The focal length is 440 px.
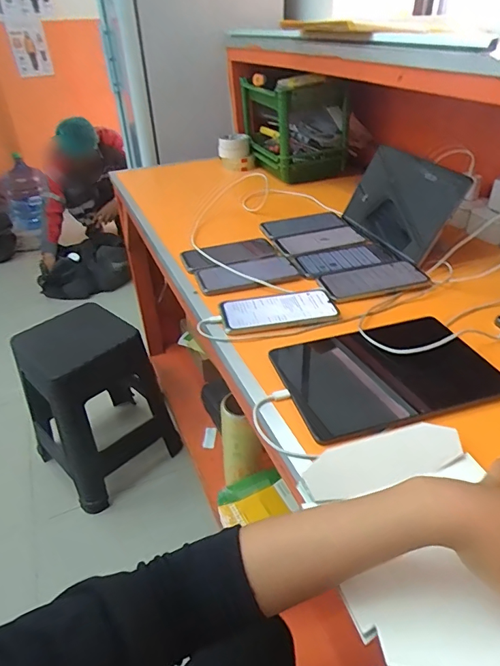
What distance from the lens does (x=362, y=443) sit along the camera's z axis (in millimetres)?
422

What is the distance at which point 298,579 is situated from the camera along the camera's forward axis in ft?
1.00

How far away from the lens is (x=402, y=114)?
106.6 centimetres

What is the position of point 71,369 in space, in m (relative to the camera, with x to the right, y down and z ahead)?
(-0.475, 0.097, 1.175)

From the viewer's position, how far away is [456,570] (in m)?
0.35

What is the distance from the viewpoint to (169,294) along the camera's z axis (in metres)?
1.62

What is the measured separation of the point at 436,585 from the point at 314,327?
36.0cm

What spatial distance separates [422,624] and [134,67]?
4.849 ft

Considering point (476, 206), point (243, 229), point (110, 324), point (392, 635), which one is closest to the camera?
point (392, 635)

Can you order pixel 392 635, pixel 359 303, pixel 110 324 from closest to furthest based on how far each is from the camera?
pixel 392 635
pixel 359 303
pixel 110 324

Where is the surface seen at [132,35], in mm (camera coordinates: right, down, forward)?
(-335, -848, 1255)

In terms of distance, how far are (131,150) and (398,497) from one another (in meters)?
1.93

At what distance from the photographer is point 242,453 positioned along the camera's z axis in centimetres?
105.0

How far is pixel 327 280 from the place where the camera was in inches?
29.01

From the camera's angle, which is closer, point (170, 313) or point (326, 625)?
point (326, 625)

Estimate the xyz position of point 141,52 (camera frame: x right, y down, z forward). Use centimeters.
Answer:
(-32.7, -84.5, 132.6)

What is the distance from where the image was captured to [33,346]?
1.31 meters

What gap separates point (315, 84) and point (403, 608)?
1.09 metres

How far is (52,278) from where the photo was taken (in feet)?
8.57

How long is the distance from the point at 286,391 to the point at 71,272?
2.29 meters

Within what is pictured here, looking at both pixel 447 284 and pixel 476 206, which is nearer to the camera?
pixel 447 284

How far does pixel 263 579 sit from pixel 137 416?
158.7 centimetres

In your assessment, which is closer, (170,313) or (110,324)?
(110,324)
